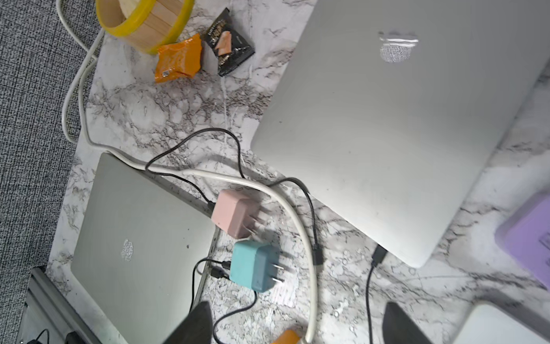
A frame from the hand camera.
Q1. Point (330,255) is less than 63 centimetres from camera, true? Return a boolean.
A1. true

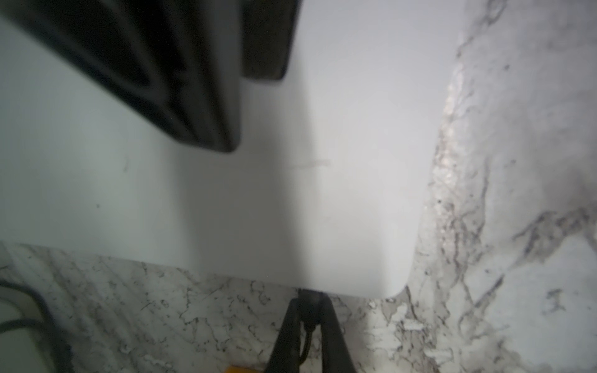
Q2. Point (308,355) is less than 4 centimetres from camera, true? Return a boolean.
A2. false

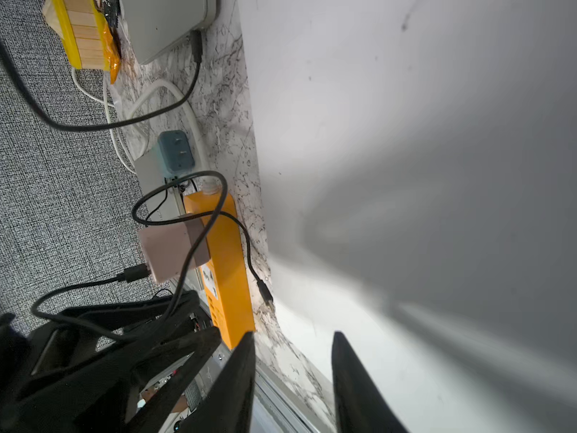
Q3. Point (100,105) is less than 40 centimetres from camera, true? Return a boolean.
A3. false

